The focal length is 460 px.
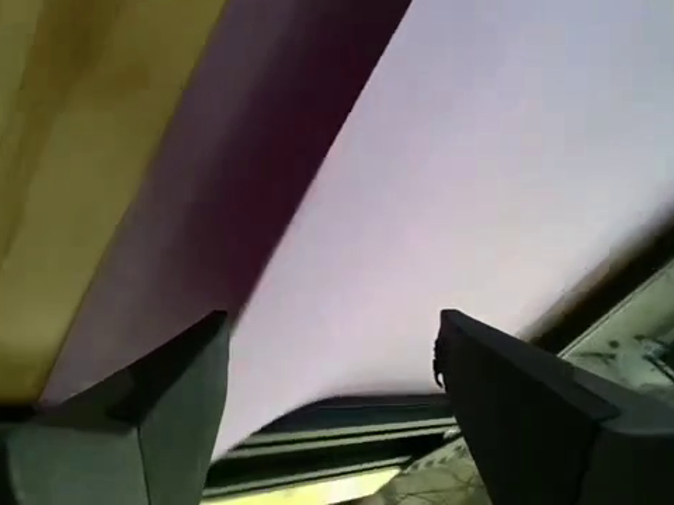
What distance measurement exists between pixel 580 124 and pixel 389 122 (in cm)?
10.0

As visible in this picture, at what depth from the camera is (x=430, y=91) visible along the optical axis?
6.09 inches

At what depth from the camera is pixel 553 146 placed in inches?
8.17

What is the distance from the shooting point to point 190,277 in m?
0.162

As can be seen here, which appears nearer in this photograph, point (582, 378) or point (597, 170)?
point (582, 378)

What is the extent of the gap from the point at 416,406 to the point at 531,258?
137 millimetres

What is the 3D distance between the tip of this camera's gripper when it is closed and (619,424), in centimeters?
6.0

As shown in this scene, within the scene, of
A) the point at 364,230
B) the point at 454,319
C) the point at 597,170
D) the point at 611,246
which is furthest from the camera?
the point at 611,246

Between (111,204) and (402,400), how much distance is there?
262 mm

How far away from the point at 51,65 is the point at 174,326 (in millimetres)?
106

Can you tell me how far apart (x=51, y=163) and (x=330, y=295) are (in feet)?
0.421

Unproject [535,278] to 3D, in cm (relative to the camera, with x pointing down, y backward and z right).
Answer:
(1.6, -29.3, 12.1)

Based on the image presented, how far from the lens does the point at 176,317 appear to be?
17.2 centimetres

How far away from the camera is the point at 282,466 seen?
289 millimetres

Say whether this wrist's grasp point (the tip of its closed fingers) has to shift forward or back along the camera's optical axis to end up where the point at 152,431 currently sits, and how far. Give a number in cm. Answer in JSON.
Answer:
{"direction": "back", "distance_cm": 5.2}

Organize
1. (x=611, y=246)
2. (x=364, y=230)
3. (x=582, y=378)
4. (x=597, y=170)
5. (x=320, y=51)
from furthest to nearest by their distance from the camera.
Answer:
(x=611, y=246), (x=597, y=170), (x=364, y=230), (x=320, y=51), (x=582, y=378)

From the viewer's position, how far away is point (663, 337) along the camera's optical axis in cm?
360.0

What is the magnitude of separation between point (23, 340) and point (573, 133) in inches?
9.16

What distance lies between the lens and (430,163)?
7.06 inches

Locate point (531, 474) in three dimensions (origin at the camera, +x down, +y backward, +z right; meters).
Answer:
(0.035, -0.074, 0.030)

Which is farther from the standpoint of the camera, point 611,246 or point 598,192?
point 611,246

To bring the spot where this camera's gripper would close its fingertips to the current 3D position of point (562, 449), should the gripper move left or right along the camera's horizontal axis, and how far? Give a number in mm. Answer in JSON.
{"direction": "right", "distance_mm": 32}

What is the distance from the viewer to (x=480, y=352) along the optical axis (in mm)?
87

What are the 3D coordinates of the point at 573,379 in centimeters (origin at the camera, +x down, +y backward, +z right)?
(2.0, -7.5, 3.7)

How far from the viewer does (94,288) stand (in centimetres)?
14.5

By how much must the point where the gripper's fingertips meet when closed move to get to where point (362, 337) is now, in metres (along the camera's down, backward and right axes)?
(0.027, -0.141, 0.014)
